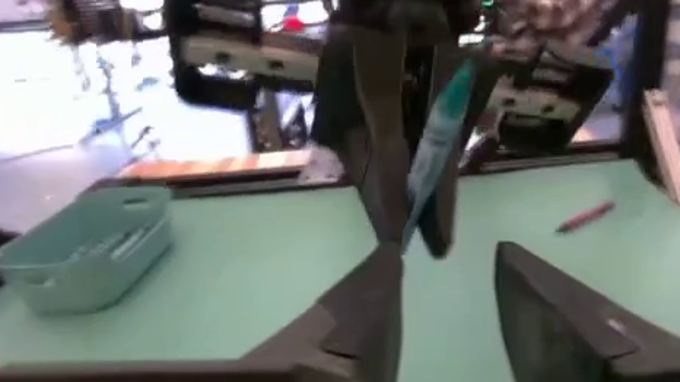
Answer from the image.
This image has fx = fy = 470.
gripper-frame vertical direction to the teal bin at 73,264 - Down.
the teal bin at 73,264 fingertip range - 404 mm.
